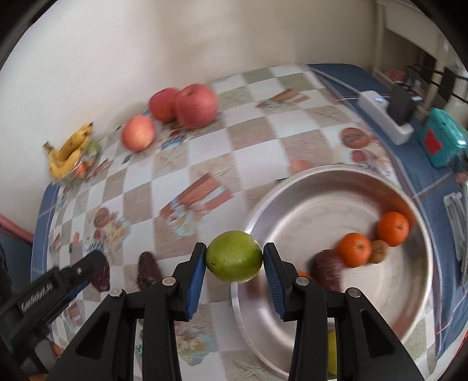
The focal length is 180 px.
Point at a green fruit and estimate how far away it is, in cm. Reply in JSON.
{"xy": [234, 256], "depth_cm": 10.7}
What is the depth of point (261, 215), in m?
0.177
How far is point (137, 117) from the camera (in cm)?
27.8
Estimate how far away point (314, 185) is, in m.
0.185
